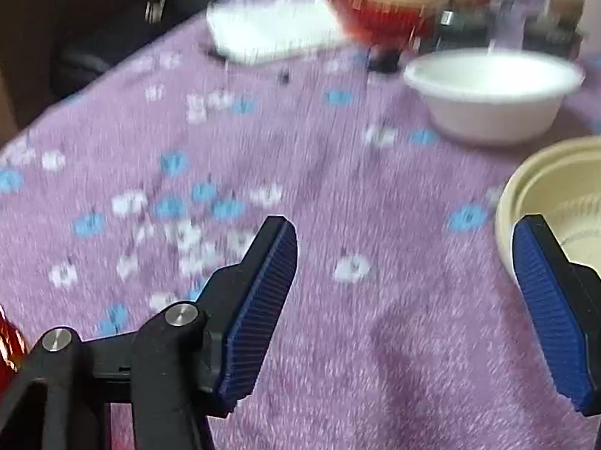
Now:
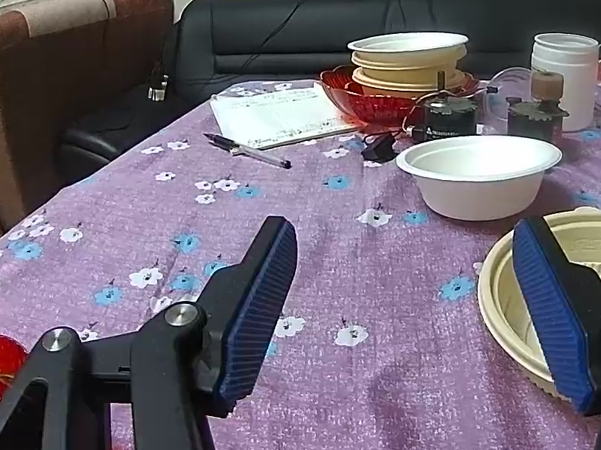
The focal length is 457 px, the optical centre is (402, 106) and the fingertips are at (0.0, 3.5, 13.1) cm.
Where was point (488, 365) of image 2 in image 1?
[503, 309]
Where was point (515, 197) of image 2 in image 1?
[531, 122]
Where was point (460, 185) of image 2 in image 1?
[471, 107]
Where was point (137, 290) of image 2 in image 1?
[120, 218]
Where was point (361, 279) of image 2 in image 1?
[363, 205]
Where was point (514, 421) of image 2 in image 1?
[532, 375]
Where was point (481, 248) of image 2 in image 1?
[496, 175]
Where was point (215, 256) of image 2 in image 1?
[204, 176]
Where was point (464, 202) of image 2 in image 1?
[476, 124]
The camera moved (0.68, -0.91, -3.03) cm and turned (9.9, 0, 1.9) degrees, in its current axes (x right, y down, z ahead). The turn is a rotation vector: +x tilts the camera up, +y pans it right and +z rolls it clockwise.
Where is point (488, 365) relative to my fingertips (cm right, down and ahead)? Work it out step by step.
In image 1: (503, 309)
Lens distortion: too large to triangulate
Estimated depth ≈ 20.9 cm
Right of the camera ≈ 4.5 cm
Down from the camera ≈ 13.7 cm
Offset = (right, down, depth) - fingertips = (4.5, 13.7, 20.9) - (0.0, 3.5, 13.1) = (4.5, 10.2, 7.8) cm
Between the fingers? no
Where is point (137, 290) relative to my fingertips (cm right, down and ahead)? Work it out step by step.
In image 1: (120, 218)
Lens distortion: too large to triangulate
Estimated depth ≈ 25.5 cm
Right of the camera ≈ -18.1 cm
Down from the camera ≈ 12.6 cm
Offset = (right, down, depth) - fingertips = (-18.1, 12.6, 25.5) - (0.0, 3.5, 13.1) = (-18.1, 9.1, 12.4) cm
Between the fingers? no
